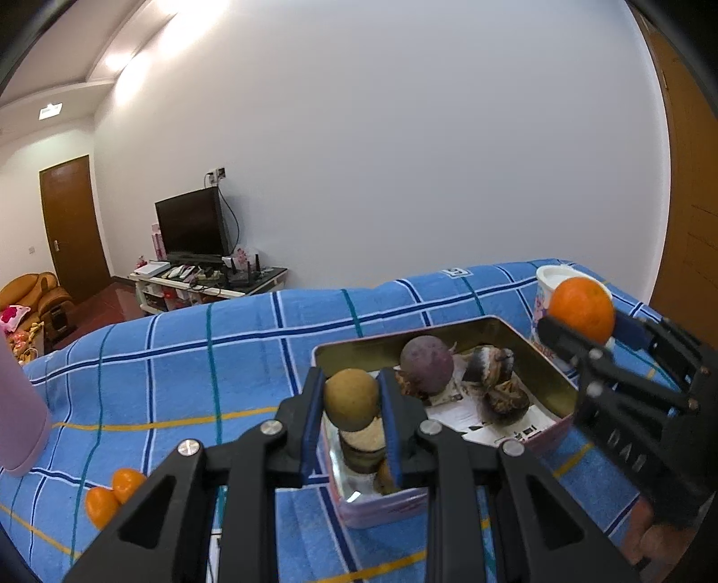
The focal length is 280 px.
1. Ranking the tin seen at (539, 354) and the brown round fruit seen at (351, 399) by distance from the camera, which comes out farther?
Farther: the tin
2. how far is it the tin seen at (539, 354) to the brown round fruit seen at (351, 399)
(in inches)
Approximately 7.9 inches.
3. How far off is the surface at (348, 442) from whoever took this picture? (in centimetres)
16.2 centimetres, roughly.
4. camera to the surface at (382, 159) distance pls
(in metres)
It's about 1.094 metres away.
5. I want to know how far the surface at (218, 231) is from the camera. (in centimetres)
Its depth is about 146.8 centimetres.
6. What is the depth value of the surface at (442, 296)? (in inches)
The surface at (442, 296) sits about 12.2 inches away.
